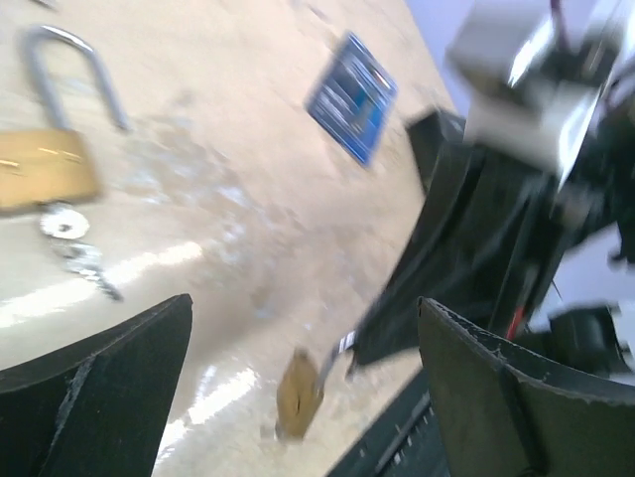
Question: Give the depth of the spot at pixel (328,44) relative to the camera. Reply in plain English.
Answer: About 497 mm.

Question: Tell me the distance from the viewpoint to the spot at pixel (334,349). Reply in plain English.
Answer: Its depth is about 348 mm.

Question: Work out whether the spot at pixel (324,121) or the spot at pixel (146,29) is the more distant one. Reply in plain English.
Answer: The spot at pixel (324,121), I'd say.

